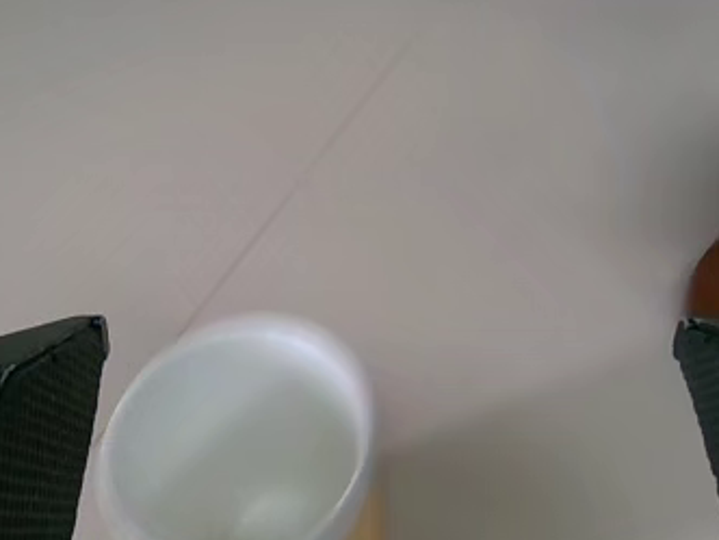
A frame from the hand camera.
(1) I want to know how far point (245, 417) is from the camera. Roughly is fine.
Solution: 28cm
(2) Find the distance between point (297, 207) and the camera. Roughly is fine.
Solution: 41cm
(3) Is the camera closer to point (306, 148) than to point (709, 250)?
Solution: no
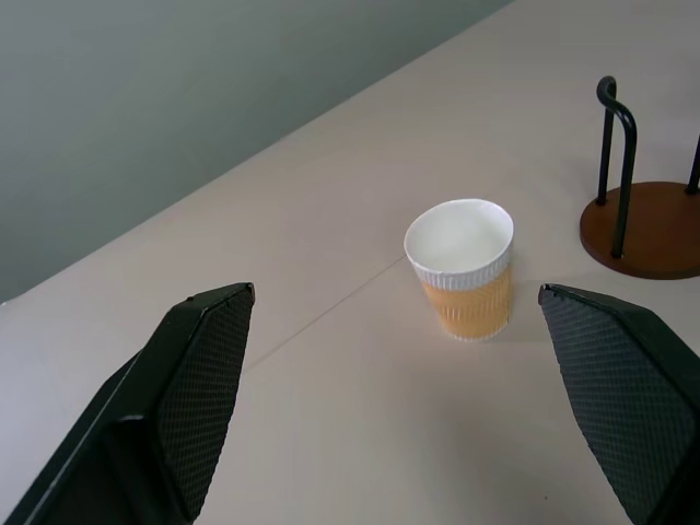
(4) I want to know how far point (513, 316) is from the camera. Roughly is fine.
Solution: 33cm
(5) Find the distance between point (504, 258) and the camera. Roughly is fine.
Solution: 27cm
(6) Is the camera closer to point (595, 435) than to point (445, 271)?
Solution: yes
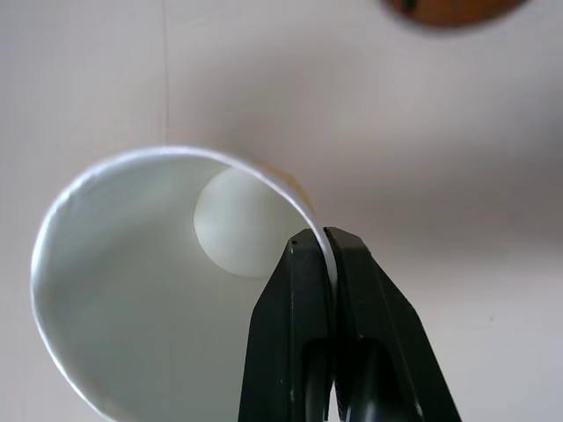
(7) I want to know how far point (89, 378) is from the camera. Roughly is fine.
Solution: 8cm
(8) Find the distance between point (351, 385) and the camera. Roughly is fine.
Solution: 6cm
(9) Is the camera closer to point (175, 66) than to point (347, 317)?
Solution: no
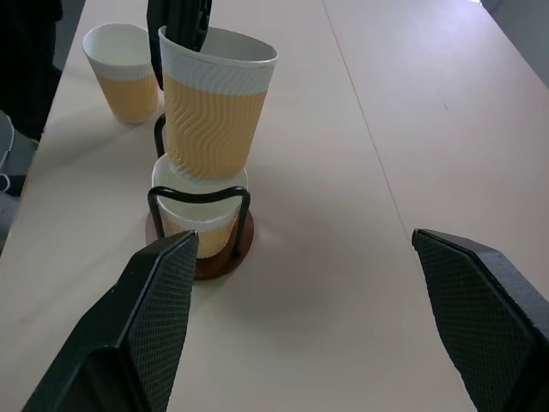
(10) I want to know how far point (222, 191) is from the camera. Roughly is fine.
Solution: 22cm
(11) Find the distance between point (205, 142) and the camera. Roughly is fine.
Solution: 20cm
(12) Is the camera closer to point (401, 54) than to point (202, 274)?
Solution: no
